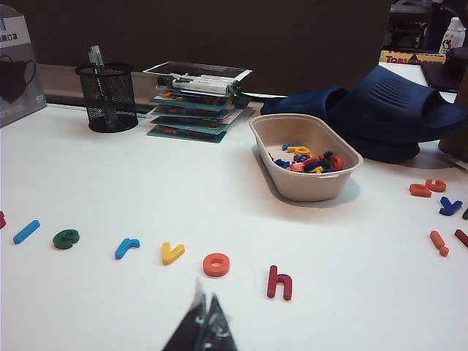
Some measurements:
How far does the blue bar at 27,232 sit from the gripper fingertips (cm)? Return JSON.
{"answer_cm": 31.7}

